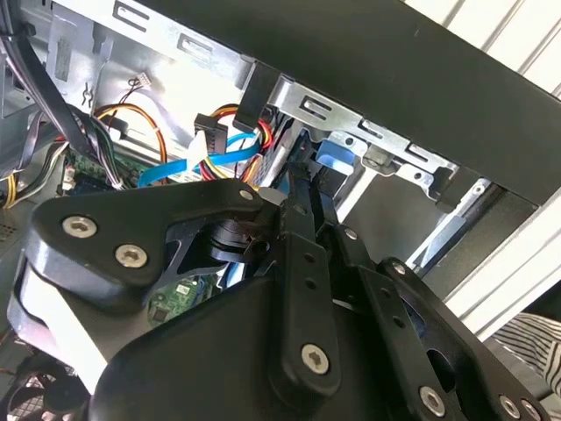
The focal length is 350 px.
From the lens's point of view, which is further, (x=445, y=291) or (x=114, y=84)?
(x=114, y=84)

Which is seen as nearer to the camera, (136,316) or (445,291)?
(136,316)

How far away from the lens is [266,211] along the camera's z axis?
0.401 ft

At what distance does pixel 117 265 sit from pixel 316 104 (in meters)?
0.091

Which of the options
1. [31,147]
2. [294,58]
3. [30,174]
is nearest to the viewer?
[294,58]

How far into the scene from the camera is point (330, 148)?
150 millimetres

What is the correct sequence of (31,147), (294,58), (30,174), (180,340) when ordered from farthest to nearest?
1. (30,174)
2. (31,147)
3. (294,58)
4. (180,340)

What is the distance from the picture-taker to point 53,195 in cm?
34.0

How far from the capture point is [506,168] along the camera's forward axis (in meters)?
0.136

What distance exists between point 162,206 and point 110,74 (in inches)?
9.84

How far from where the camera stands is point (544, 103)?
0.123 meters

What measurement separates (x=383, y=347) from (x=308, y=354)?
0.022 meters

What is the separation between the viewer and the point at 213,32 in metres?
0.112

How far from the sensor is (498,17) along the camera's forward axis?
0.875 feet

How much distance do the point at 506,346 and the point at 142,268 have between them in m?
0.876

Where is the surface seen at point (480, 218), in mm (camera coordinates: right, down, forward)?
(87, 4, 149)

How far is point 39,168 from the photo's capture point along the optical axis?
1.049ft

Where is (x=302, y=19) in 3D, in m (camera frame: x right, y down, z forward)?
(0.008, -0.060, 0.110)

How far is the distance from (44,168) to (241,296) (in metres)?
0.317

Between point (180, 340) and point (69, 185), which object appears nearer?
point (180, 340)

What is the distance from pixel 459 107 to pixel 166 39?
105 mm

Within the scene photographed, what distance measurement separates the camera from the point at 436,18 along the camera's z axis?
26.8 cm

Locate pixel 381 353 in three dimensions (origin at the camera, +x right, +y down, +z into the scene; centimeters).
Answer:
(2.2, 3.1, 7.6)
